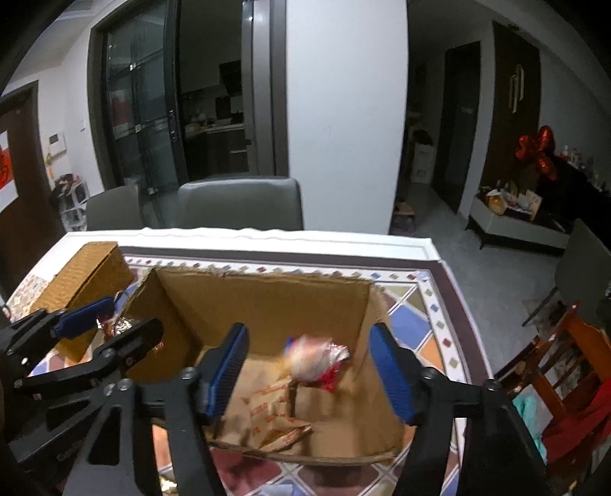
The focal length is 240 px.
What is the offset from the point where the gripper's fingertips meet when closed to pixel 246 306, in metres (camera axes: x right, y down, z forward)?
(-0.065, 0.008, 0.104)

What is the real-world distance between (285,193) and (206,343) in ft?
1.303

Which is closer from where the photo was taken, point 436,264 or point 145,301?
point 145,301

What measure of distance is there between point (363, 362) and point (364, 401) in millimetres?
42

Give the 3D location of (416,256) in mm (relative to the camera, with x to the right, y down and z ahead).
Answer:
(234, -13, 479)

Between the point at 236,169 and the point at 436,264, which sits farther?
the point at 236,169

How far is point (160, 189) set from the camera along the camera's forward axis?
144.8cm

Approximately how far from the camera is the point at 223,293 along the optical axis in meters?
0.224

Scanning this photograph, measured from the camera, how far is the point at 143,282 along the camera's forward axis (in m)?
0.196

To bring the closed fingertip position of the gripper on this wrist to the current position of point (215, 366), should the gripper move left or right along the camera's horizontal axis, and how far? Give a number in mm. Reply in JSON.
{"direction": "left", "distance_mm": 37}

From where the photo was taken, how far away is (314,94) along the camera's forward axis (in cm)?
93.1

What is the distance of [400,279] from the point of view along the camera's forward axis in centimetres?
42.5

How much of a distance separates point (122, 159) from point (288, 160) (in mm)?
1381

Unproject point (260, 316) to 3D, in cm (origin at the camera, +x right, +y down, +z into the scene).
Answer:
(-5.1, 5.7, 24.2)

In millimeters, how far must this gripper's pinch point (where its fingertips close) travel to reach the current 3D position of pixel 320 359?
124

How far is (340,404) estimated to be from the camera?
239 mm

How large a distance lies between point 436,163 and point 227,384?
3.459 metres

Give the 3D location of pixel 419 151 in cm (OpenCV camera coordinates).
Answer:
(152.5, -153.8, 272.6)

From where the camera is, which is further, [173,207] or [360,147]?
[173,207]

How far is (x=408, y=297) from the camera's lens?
38.6 cm

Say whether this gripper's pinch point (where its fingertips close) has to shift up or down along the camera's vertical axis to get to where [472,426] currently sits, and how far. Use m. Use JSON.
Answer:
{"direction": "down", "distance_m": 0.028}

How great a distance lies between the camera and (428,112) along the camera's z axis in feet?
8.589

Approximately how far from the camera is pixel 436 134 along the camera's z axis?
2532 mm

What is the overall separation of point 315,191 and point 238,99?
2.729 meters

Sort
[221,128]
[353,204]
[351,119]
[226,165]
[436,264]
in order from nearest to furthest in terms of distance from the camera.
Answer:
1. [436,264]
2. [351,119]
3. [353,204]
4. [221,128]
5. [226,165]

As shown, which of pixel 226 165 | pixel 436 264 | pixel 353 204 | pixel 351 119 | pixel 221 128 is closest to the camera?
pixel 436 264

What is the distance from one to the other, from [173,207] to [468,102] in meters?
3.093
